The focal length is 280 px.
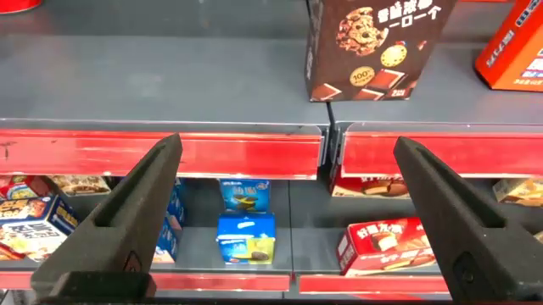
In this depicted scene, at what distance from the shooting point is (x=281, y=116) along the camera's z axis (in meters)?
0.232

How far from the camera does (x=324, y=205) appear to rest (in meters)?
0.604

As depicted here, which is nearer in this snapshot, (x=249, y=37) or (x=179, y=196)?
(x=249, y=37)

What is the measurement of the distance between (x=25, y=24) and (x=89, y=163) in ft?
0.747

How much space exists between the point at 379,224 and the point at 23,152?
480 millimetres

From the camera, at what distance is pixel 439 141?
0.228 meters

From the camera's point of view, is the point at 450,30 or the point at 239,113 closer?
the point at 239,113

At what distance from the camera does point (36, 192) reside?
0.514 metres

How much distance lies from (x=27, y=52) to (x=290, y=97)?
278mm

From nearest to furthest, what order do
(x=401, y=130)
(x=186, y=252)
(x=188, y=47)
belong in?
1. (x=401, y=130)
2. (x=188, y=47)
3. (x=186, y=252)

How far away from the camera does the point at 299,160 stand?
235mm

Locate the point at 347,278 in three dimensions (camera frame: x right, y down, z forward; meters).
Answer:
(0.147, 0.237, 0.524)

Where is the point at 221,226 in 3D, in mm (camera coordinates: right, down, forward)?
(-77, 118, 447)

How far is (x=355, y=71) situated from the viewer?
0.728ft

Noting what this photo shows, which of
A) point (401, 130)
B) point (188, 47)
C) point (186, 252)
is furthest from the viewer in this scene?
point (186, 252)

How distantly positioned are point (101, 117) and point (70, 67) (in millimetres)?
91

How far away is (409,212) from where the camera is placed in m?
0.592

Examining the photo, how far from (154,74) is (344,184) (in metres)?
0.447

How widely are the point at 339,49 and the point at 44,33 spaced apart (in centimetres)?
33.2

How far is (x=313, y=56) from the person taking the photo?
222mm

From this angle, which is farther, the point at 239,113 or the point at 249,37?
the point at 249,37

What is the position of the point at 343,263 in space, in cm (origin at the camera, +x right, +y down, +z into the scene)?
(13.6, 20.5, 51.4)

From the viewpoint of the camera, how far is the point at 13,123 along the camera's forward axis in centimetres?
22.2
